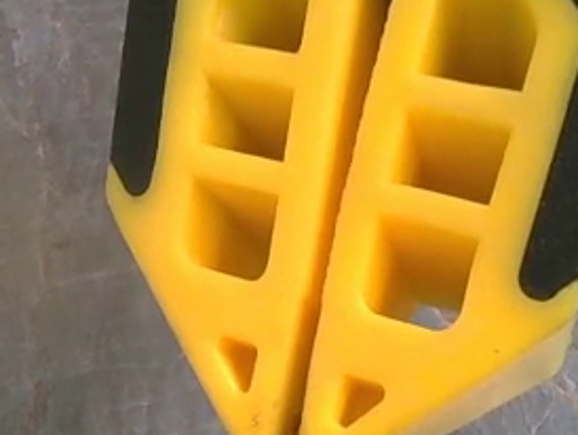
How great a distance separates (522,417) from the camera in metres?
0.299

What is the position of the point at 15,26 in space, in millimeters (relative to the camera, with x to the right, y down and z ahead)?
(-143, -99, 445)

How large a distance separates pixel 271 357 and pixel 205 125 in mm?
26

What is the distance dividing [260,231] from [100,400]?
0.224 meters

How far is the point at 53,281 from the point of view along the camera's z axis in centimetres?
33.7

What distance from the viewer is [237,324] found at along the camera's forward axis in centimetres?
9.0

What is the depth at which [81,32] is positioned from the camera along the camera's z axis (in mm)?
442

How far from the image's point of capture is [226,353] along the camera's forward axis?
0.092 meters

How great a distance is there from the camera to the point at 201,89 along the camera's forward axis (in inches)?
3.62

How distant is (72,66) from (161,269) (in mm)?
353

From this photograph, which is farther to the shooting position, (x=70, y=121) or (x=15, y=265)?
(x=70, y=121)

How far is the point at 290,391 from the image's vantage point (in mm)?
90

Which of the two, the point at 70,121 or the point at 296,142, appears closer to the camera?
the point at 296,142

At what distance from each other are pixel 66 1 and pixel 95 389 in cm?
24.2

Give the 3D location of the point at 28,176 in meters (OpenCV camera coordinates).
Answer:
(-0.117, -0.018, 0.375)

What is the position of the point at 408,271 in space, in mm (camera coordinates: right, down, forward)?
(13, 6, 93)

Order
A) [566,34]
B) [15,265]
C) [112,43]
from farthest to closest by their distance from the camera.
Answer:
[112,43]
[15,265]
[566,34]

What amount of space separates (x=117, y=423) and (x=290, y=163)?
0.231 m

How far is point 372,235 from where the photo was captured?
0.085m

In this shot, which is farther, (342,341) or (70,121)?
(70,121)

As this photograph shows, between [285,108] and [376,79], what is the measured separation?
0.037ft

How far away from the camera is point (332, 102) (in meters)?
0.086

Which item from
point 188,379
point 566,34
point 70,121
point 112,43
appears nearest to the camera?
point 566,34
